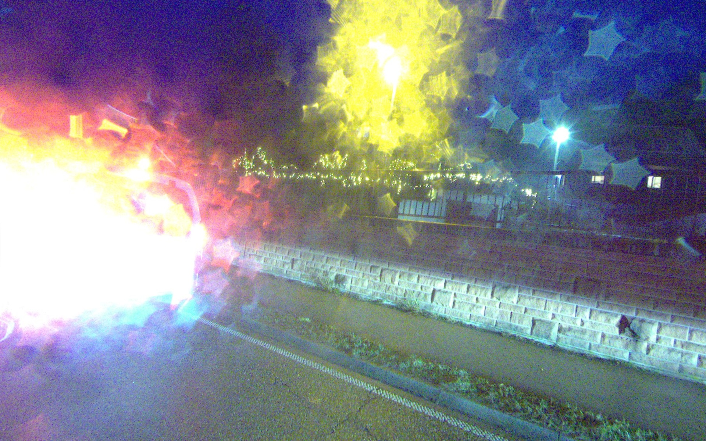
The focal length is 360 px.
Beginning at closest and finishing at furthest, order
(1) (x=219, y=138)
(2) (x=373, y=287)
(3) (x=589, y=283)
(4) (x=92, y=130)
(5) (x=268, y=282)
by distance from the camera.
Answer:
(4) (x=92, y=130) → (3) (x=589, y=283) → (2) (x=373, y=287) → (5) (x=268, y=282) → (1) (x=219, y=138)

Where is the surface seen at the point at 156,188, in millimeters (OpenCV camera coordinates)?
(-2231, -450, 4078)

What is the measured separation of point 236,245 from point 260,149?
505 inches

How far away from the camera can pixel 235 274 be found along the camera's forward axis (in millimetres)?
9466

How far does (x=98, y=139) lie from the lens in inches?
137

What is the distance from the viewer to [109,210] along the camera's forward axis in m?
3.57

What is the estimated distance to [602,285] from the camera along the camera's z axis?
5415 mm

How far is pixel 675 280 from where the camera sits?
16.5 feet

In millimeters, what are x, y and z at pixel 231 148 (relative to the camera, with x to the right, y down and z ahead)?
(-12967, -8329, 38183)

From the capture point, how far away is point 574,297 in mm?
5625

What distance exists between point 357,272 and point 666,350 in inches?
200

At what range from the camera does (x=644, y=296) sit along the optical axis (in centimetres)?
518

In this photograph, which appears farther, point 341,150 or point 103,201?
point 341,150

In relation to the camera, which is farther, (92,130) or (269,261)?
(269,261)

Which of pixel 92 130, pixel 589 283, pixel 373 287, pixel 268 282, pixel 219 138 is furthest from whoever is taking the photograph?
pixel 219 138

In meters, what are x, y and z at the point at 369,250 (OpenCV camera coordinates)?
(0.31, 0.41, 7.61)

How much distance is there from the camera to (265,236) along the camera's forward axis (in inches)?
364

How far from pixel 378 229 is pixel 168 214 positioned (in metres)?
4.33

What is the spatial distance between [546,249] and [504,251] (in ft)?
2.12

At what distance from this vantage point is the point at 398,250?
7276 millimetres

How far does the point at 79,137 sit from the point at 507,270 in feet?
19.9

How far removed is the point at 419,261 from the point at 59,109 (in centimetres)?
566

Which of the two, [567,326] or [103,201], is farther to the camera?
[567,326]
